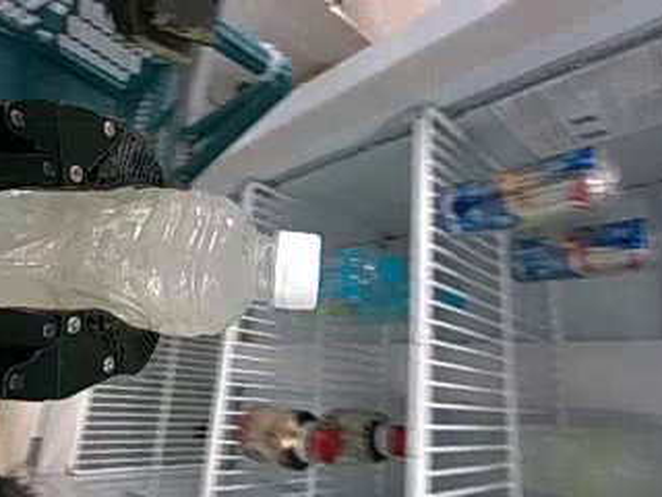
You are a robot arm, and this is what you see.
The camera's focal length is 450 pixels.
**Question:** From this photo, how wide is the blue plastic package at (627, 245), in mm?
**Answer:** approximately 49 millimetres

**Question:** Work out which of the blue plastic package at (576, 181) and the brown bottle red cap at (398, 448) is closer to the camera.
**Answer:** the blue plastic package

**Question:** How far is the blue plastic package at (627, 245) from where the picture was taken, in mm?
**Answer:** approximately 427 millimetres

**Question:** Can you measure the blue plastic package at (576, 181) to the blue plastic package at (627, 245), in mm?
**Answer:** approximately 152 millimetres

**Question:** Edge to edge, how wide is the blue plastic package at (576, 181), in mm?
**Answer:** approximately 44 millimetres

